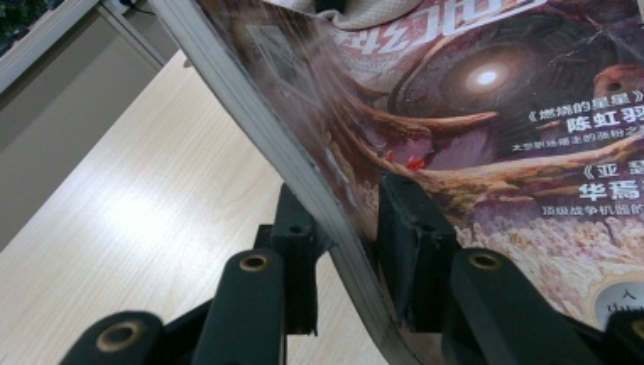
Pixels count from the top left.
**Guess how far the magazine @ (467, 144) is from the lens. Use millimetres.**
roughly 170 millimetres

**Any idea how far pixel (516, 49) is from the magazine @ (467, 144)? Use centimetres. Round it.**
roughly 6 centimetres

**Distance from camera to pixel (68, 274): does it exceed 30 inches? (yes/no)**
no

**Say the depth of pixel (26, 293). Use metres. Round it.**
roughly 0.34 metres

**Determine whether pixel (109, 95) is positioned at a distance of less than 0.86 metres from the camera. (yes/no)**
no

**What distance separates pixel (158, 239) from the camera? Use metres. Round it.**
roughly 0.28 metres

